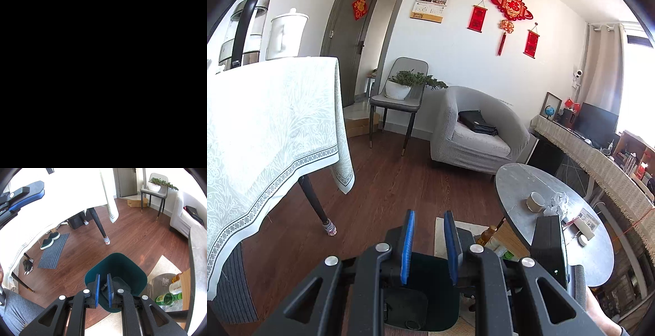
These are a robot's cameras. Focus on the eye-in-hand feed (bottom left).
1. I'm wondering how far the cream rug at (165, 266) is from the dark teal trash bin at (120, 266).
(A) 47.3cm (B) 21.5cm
(A)
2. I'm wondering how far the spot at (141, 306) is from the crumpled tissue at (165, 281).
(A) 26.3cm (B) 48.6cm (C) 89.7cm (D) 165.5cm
(B)
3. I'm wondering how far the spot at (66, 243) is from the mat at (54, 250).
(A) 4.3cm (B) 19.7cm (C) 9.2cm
(B)
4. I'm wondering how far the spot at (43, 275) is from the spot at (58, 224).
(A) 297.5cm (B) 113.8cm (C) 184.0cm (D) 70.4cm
(D)
